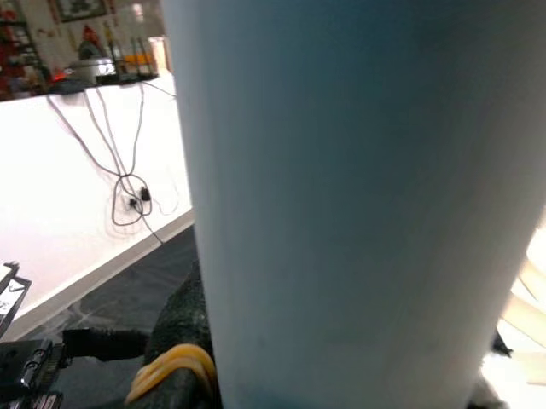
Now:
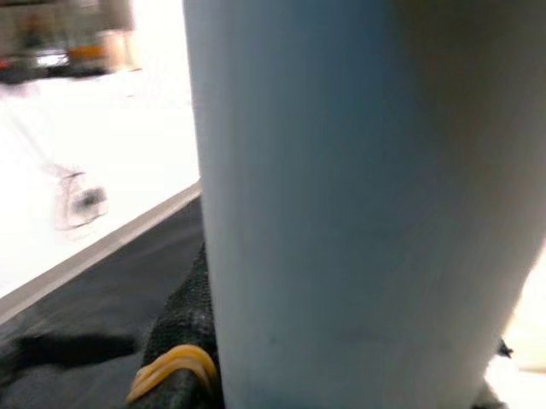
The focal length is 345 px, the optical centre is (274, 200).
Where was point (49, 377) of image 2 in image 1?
[91, 368]
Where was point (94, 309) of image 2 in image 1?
[131, 306]
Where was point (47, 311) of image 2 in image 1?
[91, 306]
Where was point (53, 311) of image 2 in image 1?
[96, 306]
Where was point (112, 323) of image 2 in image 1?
[147, 320]
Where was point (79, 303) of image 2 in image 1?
[119, 300]
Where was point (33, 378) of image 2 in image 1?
[77, 368]
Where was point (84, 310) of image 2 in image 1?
[122, 307]
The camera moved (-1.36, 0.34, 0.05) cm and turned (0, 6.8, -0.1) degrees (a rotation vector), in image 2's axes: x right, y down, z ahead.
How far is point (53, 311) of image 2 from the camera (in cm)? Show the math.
In image 1: (96, 306)
Lens distortion: small
With the camera's turn undone = (96, 306) rotated by (0, -6.8, 0.1) degrees = (40, 313)
Disparity in x = 40 - 53 = -13 px
Pixels from centre = 40 - 274 = -234 px
Depth = (focal length * move right - pixels from centre * move ahead) / disparity = (345 * (-1.36) - (-234) * 0.05) / (-13) = (-469.2 - (-11.7)) / (-13) = -457.5 / (-13) = 35.2 cm
